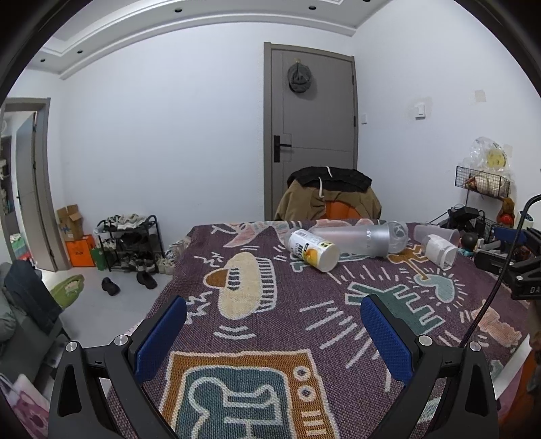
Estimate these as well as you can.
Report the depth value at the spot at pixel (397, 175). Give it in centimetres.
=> 125.2 cm
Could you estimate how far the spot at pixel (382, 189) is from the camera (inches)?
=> 57.5 in
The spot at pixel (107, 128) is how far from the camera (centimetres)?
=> 132.2 cm
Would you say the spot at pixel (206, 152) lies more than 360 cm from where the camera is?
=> No
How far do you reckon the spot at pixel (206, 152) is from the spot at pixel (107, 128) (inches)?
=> 43.4 in
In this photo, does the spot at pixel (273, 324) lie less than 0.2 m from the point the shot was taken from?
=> No
